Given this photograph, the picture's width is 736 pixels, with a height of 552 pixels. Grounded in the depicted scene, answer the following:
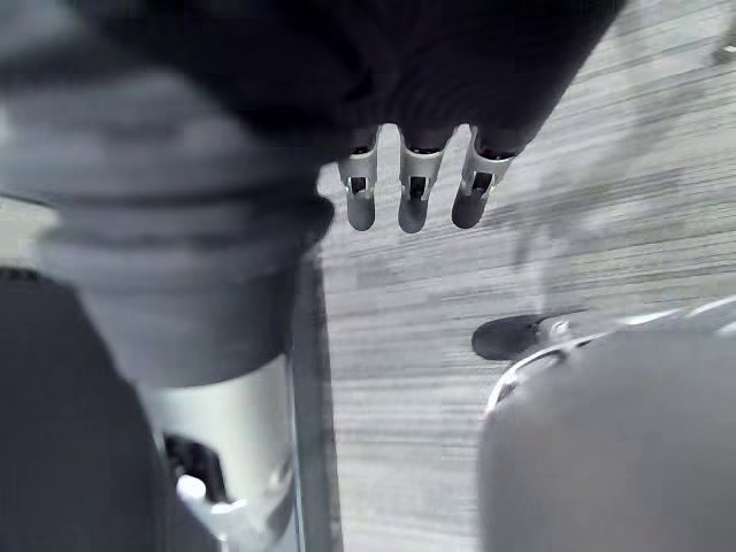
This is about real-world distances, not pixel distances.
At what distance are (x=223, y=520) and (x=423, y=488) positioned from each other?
59.8 centimetres

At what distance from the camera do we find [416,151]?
0.487 ft

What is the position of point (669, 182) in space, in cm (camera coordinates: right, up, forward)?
(44.3, 15.2, 49.5)

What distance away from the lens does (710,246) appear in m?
0.47

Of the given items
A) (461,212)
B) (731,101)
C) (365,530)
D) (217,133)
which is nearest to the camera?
(217,133)

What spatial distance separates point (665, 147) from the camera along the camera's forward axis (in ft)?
1.64

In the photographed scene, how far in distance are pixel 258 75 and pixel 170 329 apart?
48 mm

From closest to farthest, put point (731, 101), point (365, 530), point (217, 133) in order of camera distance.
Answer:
point (217, 133) → point (731, 101) → point (365, 530)

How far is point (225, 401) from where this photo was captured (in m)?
0.08

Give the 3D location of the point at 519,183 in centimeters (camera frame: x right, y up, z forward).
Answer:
(26.7, 17.5, 58.1)

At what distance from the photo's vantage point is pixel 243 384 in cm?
7.8

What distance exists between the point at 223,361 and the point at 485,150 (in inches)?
4.34

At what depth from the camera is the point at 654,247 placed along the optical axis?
49.4 centimetres

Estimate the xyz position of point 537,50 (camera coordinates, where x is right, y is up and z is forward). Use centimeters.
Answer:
(3.6, 4.8, 7.0)

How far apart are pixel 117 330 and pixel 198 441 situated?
0.03m

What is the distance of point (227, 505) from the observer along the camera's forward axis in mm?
108

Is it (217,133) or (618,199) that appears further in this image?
(618,199)

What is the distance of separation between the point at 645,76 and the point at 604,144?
11.2 centimetres

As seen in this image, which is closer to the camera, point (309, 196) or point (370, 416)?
point (309, 196)

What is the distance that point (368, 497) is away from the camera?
2.171 ft

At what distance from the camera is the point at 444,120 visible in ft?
0.28

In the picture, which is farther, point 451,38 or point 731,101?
point 731,101

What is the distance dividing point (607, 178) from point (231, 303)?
0.64 m
